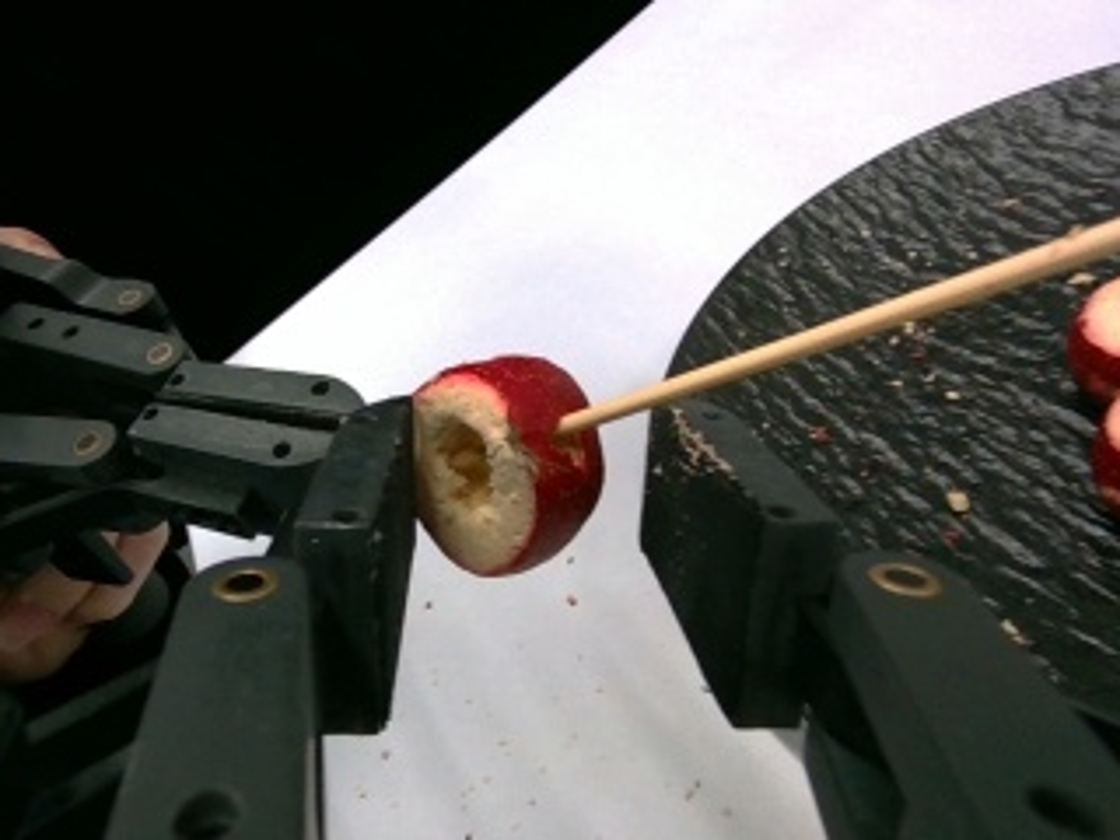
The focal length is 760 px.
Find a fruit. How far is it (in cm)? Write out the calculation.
Position in the image: (509, 477)
Endpoints: (484, 363), (528, 568)
Apparent span = √((528 − 484)² + (568 − 363)²) = 210 px
True span ≈ 2.7 cm
Distance = focal length × true span / apparent span = 760 × 2.7 / 210 = 9.8 cm
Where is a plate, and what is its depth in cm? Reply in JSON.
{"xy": [929, 411], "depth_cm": 18.9}
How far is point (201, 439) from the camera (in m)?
0.13
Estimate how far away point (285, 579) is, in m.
0.07
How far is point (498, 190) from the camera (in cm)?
47.0
